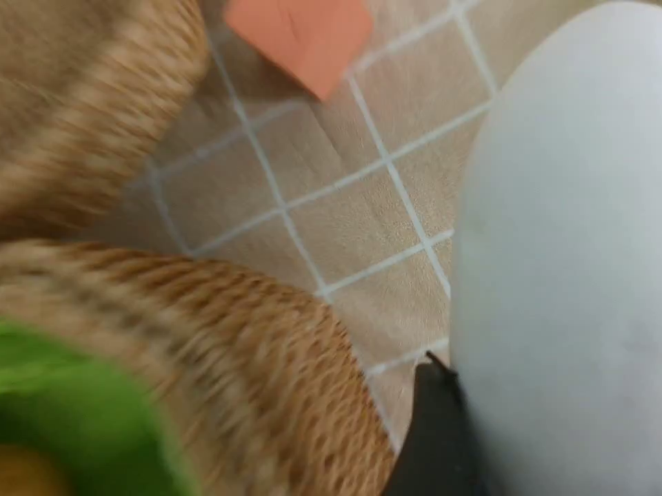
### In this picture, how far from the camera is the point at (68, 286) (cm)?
18.0 cm or so.

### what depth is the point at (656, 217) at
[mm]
It's 80 mm away.

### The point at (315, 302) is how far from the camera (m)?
That's 0.283 m.

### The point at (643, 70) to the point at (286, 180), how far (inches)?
Looks like 9.1 in.

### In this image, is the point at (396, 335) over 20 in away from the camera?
No.

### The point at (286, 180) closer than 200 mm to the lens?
No.

